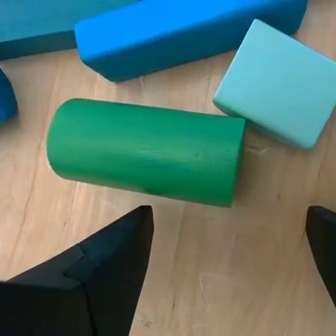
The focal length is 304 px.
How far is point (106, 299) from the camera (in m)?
0.07
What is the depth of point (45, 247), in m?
0.13
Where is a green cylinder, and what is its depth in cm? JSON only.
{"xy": [144, 152], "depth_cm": 9.2}
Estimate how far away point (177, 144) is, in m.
0.09
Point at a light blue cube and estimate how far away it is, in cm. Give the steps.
Location: (282, 84)
Edges: (232, 61), (331, 113)
Size in pixels = √((331 - 232)² + (113 - 61)²) = 112 px
Real size ≈ 3.6 cm
Distance = focal length · real size / size in pixels = 304 · 3.6 / 112 = 9.8 cm
